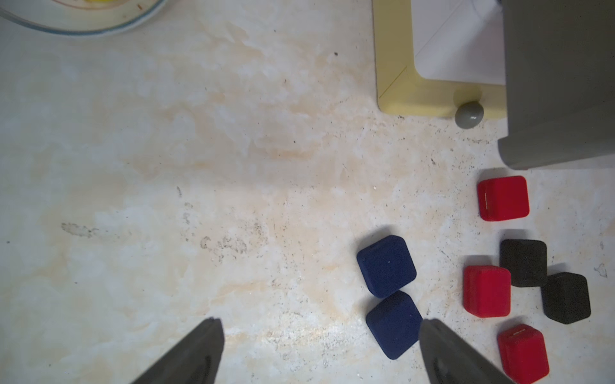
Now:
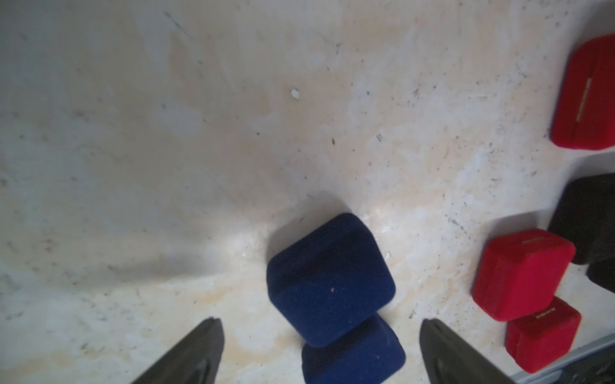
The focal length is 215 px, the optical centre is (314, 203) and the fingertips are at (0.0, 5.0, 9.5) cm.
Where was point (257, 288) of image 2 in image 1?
[349, 268]
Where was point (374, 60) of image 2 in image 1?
[401, 180]
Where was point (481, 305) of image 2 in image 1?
[469, 311]
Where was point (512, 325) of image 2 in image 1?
[499, 341]
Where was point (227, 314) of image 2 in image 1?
[334, 281]
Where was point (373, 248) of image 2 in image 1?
[405, 246]
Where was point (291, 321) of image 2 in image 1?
[367, 278]
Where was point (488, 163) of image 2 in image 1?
[453, 224]
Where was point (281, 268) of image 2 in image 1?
[365, 252]
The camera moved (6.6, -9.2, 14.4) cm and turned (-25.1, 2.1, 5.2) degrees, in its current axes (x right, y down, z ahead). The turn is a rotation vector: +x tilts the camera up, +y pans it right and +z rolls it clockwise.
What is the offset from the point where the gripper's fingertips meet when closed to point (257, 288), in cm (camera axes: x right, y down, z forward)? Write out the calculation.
In image 1: (349, 268)
Lens distortion: small
With the camera's turn undone = (349, 268) rotated by (25.1, -2.1, -5.2) degrees = (341, 169)
Parallax in y = 169 - 288 = -119 px
Pixels from centre = 169 - 203 = -34 px
Depth = (focal length × move down - pixels from centre × move ahead) / parallax = (215 × (-9.2) - (-34) × 14.4) / (-119) = (-1978 - (-489.6)) / (-119) = -1488.4 / (-119) = 12.5 cm
Right of the camera ≈ -3.3 cm
Down from the camera ≈ 4.6 cm
From the fingertips = (right, down, depth) - fingertips = (-3.3, 4.6, 12.5) - (0.0, 5.0, 9.5) = (-3.3, -0.4, 3.0) cm
Between the fingers? no
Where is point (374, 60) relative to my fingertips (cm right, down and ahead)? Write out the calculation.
In image 1: (401, 180)
Lens distortion: small
With the camera's turn undone = (401, 180) rotated by (25.1, -2.1, -5.2) degrees = (398, 65)
Parallax in x = 398 - 374 = 24 px
Pixels from centre = 398 - 314 = 84 px
Depth = (focal length × move right - pixels from centre × move ahead) / parallax = (215 × 6.6 - 84 × 14.4) / 24 = (1419 - 1209.6) / 24 = 209.4 / 24 = 8.7 cm
Right of the camera ≈ 2.4 cm
Down from the camera ≈ -5.5 cm
From the fingertips = (right, down, depth) - fingertips = (2.4, -5.5, 8.7) - (0.0, 5.0, 9.5) = (2.4, -10.5, -0.8) cm
Between the fingers? no
